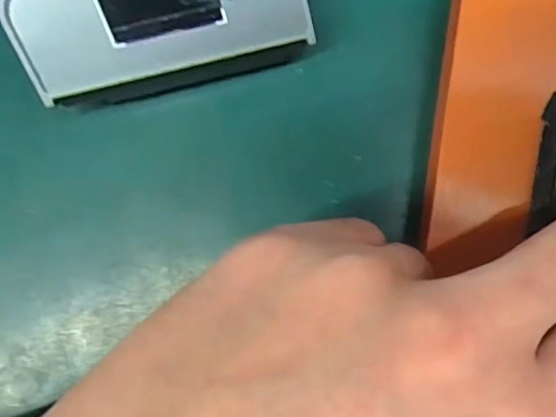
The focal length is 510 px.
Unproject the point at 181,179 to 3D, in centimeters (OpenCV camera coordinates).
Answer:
(-2.8, -0.8, 16.7)

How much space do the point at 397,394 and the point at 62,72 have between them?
0.12 m

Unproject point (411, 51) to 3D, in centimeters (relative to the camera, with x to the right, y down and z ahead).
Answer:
(4.4, -5.0, 16.6)

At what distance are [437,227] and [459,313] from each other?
61 mm

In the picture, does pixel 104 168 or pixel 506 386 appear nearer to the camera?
pixel 506 386

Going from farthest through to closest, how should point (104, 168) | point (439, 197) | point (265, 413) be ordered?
point (104, 168), point (439, 197), point (265, 413)

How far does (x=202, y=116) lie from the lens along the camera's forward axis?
16.8 centimetres

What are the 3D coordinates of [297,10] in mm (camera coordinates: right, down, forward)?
(7, -52, 147)

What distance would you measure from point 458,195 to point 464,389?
0.247 feet

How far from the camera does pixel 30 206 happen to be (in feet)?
0.55

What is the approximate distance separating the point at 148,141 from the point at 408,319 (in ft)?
0.36

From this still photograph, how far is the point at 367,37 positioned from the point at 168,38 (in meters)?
0.06

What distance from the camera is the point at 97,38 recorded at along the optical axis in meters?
0.15

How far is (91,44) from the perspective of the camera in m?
0.15

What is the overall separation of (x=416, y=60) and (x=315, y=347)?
11.5 centimetres

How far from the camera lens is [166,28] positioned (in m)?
0.15

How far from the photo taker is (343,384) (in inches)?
3.20

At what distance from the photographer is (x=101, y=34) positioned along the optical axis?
14.8 cm

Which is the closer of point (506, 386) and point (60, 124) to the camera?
point (506, 386)

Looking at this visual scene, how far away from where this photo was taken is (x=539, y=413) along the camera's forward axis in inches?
3.32

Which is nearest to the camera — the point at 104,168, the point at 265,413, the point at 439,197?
the point at 265,413

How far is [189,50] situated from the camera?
0.498 feet

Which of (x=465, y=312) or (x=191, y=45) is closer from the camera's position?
(x=465, y=312)
